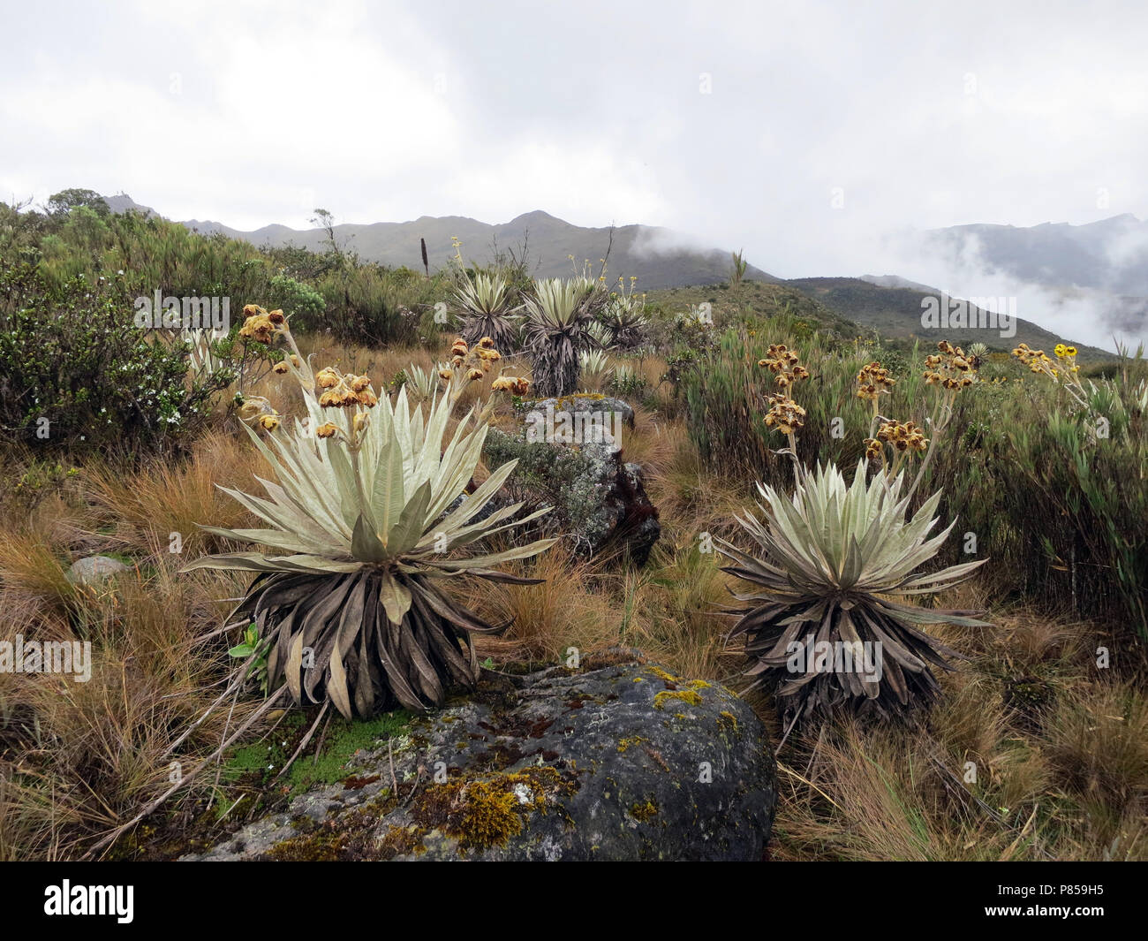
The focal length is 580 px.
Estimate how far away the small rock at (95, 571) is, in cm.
264.3
